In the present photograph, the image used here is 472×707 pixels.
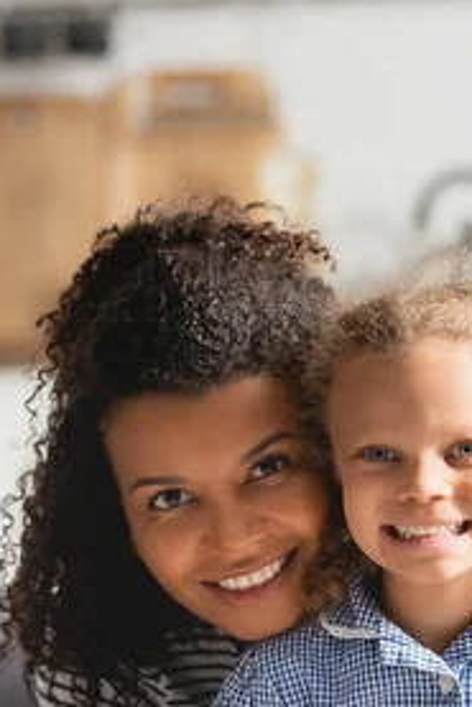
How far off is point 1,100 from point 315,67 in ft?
2.21

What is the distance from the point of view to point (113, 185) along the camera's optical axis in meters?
4.53

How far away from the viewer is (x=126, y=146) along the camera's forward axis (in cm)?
456

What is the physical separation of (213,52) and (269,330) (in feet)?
9.95

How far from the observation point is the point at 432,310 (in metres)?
1.55

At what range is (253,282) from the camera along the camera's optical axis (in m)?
1.69

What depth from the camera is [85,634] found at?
68.1 inches

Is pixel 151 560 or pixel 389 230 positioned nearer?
pixel 151 560

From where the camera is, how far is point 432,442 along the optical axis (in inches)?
59.9

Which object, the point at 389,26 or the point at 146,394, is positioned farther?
the point at 389,26

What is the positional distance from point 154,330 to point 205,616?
0.74ft

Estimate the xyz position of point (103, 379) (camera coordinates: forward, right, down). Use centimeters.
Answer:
(168, -10, 2)

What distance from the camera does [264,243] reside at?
1.73 metres

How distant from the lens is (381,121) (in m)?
4.62

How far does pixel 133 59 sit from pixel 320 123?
42 centimetres

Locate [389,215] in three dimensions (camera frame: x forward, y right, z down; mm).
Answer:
(4598, 328, -295)

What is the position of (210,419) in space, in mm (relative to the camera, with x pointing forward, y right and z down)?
(1633, -19, 51)

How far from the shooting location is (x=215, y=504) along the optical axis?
164 cm

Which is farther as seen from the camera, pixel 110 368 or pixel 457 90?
pixel 457 90

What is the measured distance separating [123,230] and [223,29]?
2.93 m

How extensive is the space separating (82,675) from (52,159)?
9.61 feet
